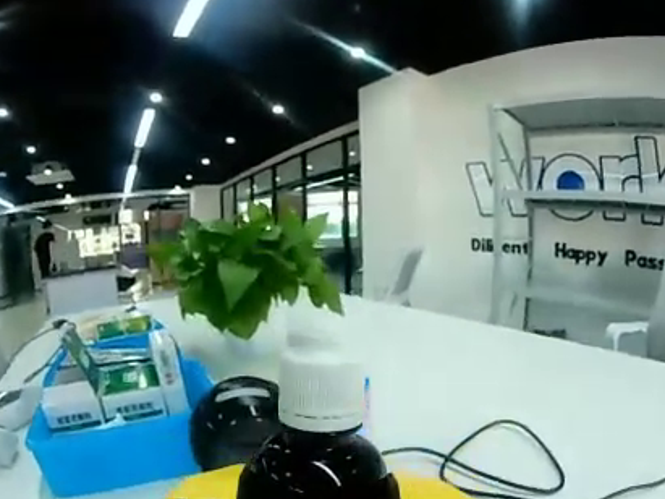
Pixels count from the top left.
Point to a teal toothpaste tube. teal toothpaste tube not found
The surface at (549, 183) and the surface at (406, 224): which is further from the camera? the surface at (406, 224)
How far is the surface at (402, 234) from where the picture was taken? 3.00 m
